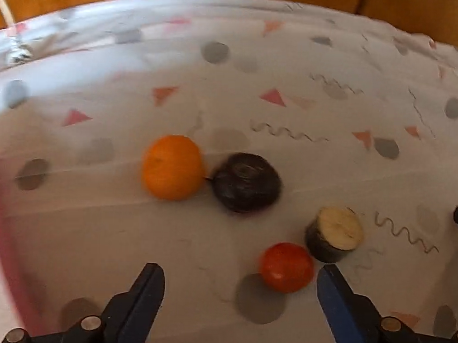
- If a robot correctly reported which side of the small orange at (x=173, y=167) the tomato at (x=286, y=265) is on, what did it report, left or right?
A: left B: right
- B: right
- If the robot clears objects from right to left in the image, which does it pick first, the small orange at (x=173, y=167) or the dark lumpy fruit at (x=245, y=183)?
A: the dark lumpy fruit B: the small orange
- A: the dark lumpy fruit
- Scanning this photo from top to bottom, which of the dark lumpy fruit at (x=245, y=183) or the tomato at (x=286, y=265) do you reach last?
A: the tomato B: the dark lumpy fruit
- A: the tomato
